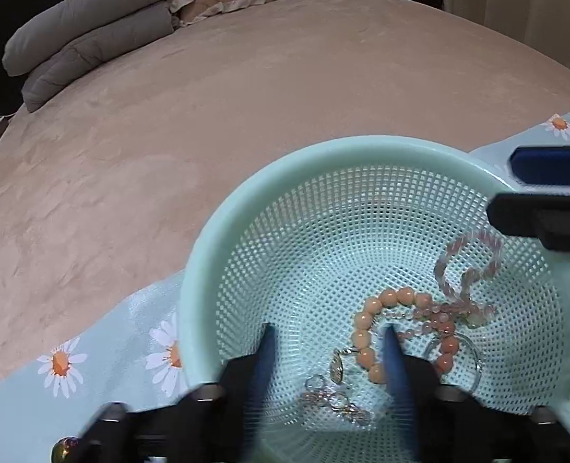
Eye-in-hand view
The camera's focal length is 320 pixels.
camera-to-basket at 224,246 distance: 0.158 meters.
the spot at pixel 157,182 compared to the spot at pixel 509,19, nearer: The spot at pixel 157,182.
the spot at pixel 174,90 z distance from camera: 0.488 meters.
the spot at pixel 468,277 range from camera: 0.197 meters.
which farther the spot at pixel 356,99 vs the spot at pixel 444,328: The spot at pixel 356,99.
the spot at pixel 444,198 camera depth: 0.195 meters.
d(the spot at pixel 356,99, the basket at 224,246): 0.289 meters.
